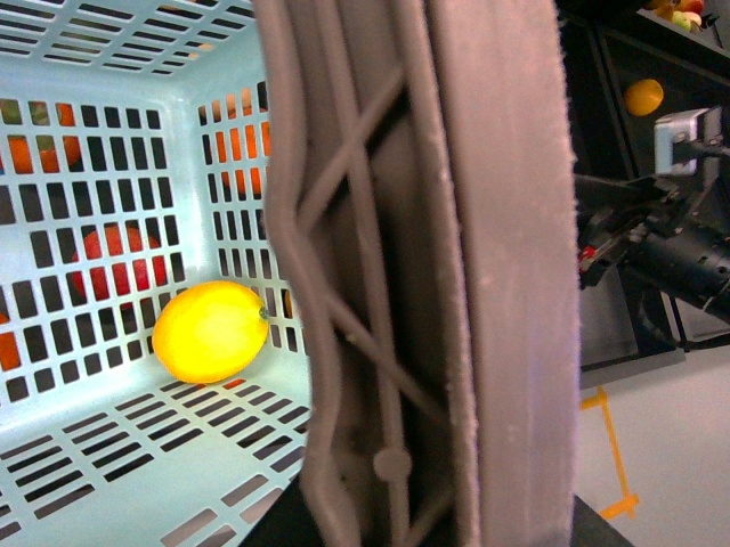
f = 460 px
pixel (149,46) z-depth	23.8 centimeters
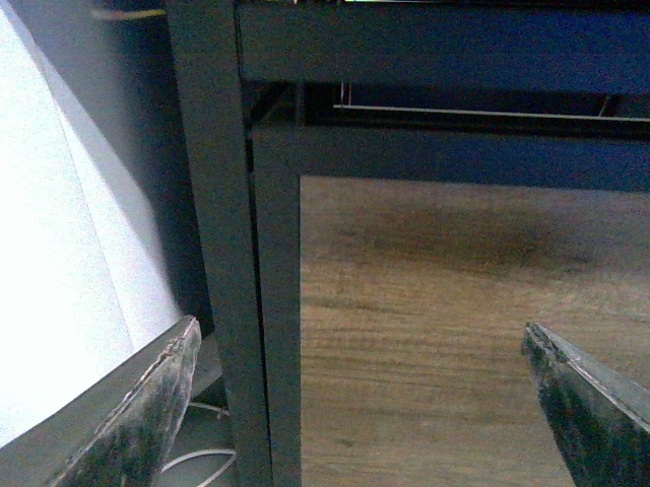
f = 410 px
pixel (648,360) z-depth	29.9 centimeters
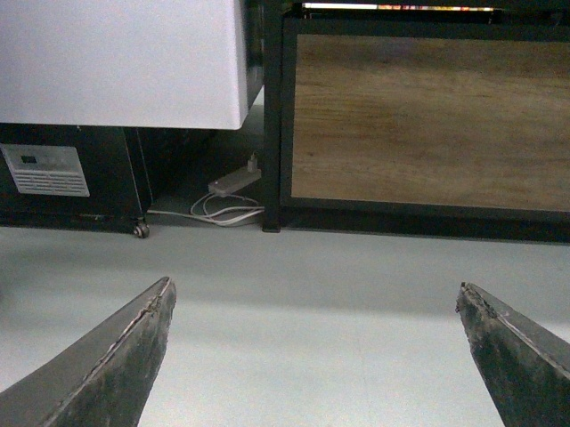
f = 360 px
pixel (337,145) z-depth	92.4 centimeters
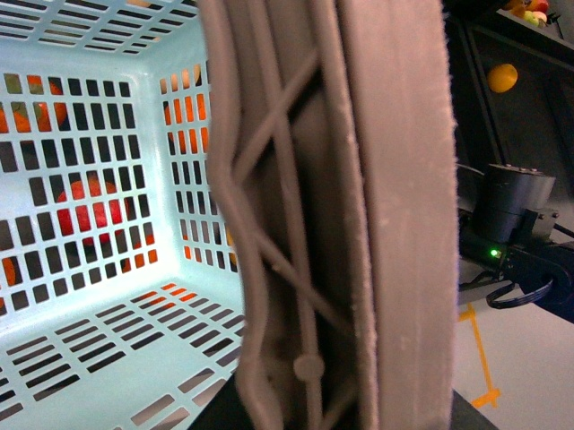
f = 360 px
pixel (229,184) z-depth	7.1 centimeters
